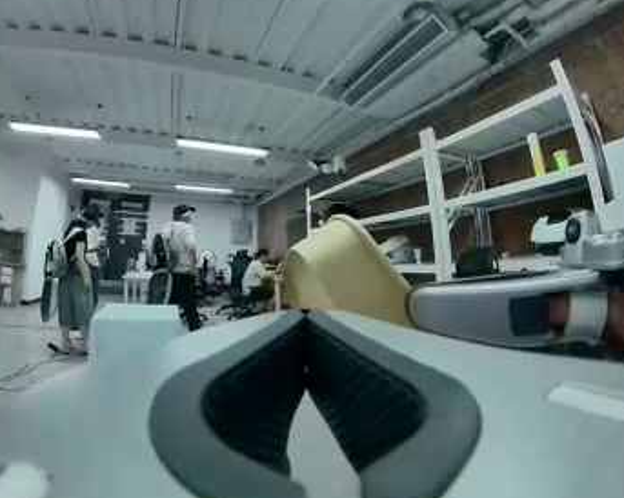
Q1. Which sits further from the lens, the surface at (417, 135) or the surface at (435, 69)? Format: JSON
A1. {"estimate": "surface at (417, 135)"}

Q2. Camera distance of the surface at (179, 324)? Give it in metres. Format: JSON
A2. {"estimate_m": 2.00}

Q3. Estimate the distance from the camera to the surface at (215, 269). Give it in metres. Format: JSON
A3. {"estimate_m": 5.88}

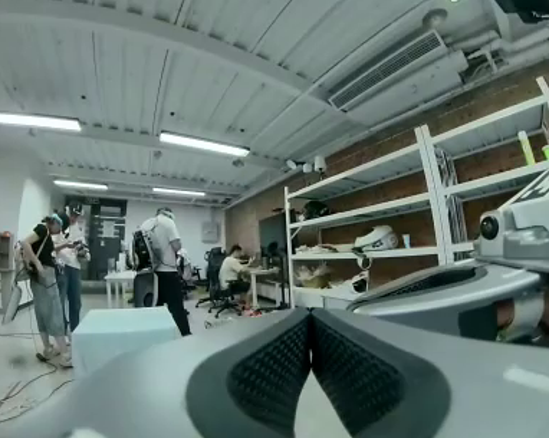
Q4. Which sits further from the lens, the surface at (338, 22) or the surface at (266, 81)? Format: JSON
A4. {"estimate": "surface at (266, 81)"}

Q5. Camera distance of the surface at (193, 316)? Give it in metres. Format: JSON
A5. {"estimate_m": 3.72}

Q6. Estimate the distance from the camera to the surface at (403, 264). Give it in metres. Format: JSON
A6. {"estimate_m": 2.21}

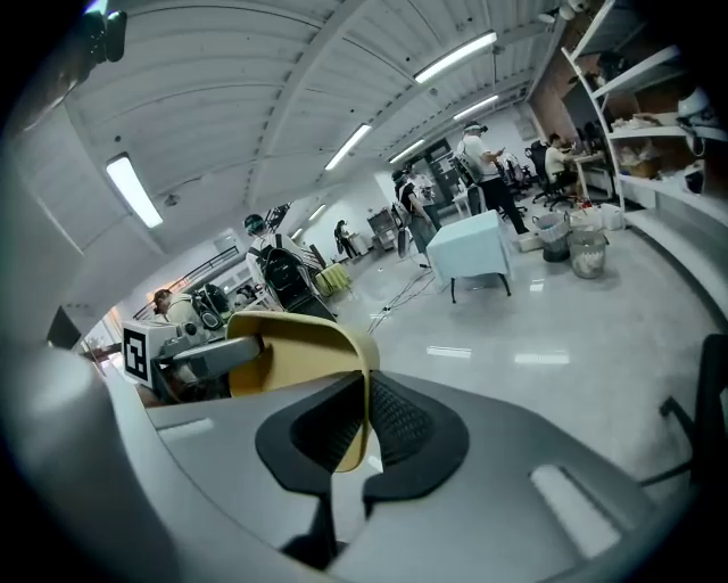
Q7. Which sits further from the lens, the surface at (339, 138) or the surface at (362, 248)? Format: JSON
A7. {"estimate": "surface at (362, 248)"}

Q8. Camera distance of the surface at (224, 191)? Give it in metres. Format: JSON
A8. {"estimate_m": 2.31}

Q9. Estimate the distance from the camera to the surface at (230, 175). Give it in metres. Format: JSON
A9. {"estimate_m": 2.04}

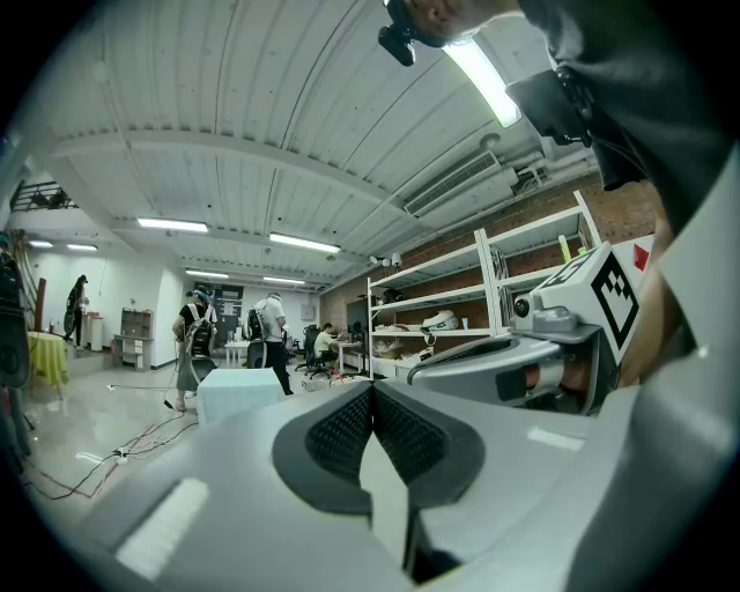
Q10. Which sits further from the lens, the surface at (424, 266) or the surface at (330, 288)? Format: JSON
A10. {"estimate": "surface at (330, 288)"}

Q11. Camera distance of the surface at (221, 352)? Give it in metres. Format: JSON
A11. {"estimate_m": 4.65}

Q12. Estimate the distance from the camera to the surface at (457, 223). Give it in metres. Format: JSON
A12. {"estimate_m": 2.38}

